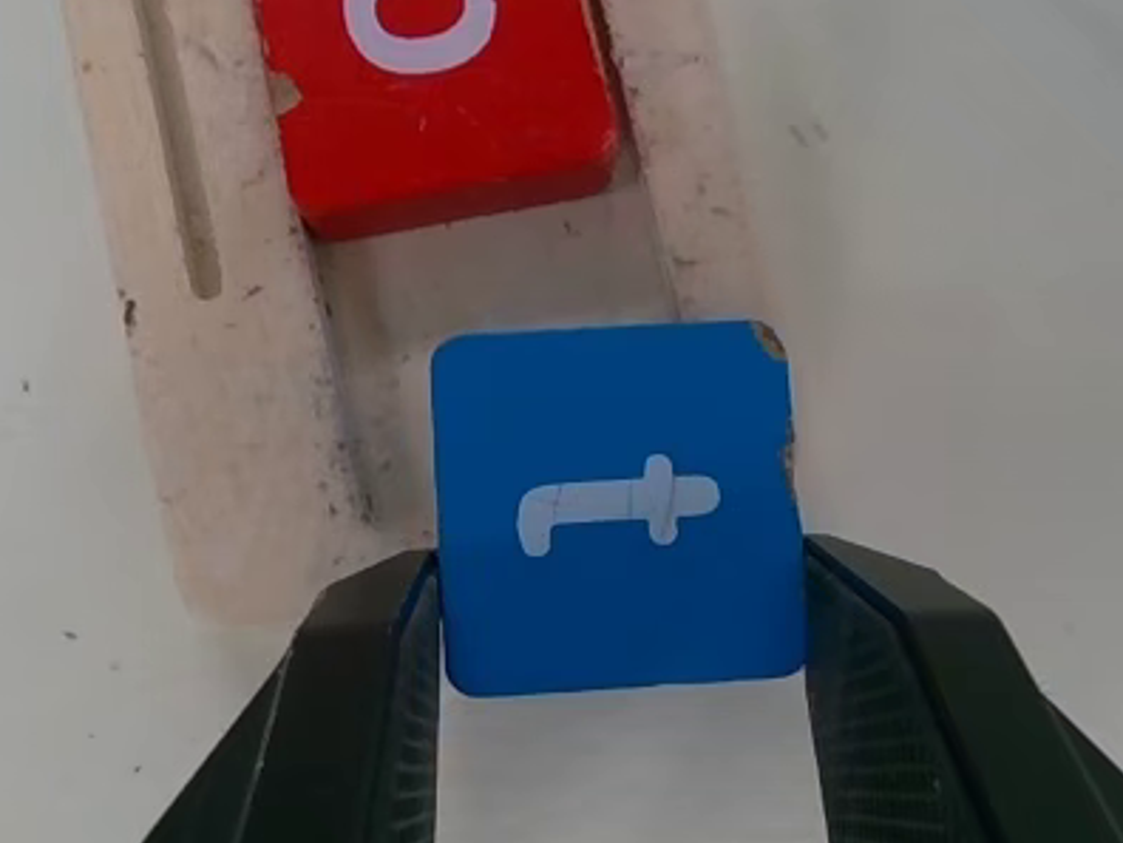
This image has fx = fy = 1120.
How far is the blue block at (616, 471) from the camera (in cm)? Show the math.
True size ~ 3.0 cm
Edge pixels: (608, 331), (629, 685)
Apparent size = sqrt((629 - 608)**2 + (685 - 331)**2) = 355 px
Depth = focal length * true size / apparent size = 1120 * 3.0 / 355 = 9.5 cm
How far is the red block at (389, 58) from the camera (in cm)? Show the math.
True size ~ 3.2 cm
Edge pixels: (273, 80), (588, 22)
Apparent size = sqrt((588 - 273)**2 + (80 - 22)**2) = 320 px
Depth = focal length * true size / apparent size = 1120 * 3.2 / 320 = 11.2 cm
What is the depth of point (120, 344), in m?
0.118
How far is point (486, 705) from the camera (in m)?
0.115
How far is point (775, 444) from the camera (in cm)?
9.6
